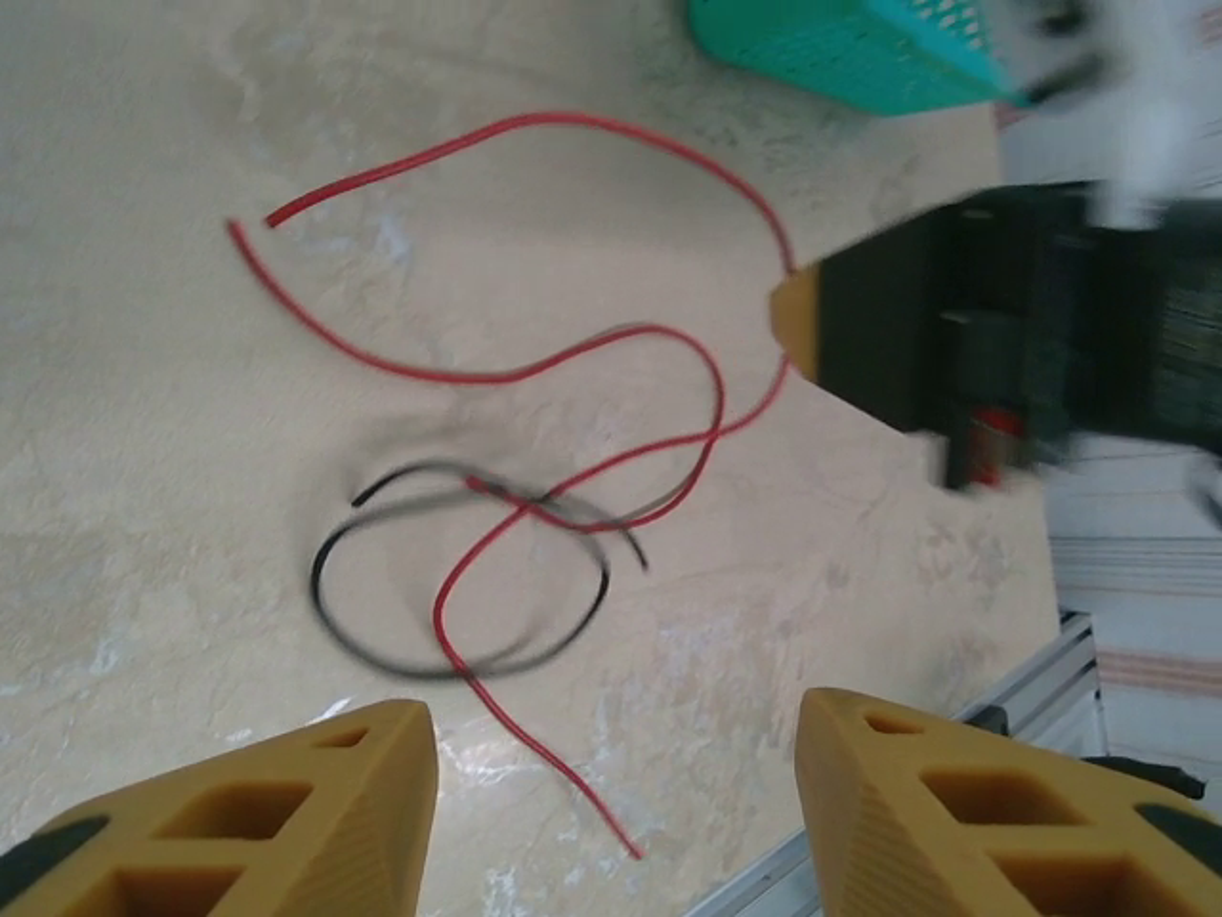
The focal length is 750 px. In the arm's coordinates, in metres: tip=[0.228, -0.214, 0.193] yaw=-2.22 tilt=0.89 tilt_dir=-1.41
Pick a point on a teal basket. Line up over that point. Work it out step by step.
Teal basket: pixel (881, 56)
Going straight down, the gripper lands at: (230, 624)
Gap right in the picture ≈ 0.248 m
Gap up in the picture ≈ 0.262 m
Picture right, in the arm's axes = (cos(yaw), sin(yaw)) = (cos(-2.22), sin(-2.22)) = (-0.605, -0.797)
Picture up, in the arm's axes = (-sin(yaw), cos(yaw)) = (0.797, -0.605)
Move = gap right * picture right + gap up * picture up = 0.248 * (-0.605, -0.797) + 0.262 * (0.797, -0.605) = (0.059, -0.356) m
Goal = tip + move = (0.228, -0.214) + (0.059, -0.356) = (0.287, -0.570) m
Distance to move = sqrt(0.059^2 + (-0.356)^2) = 0.361 m
Lined up to begin with (within 0.02 m)? 0.361 >= 0.02, so no
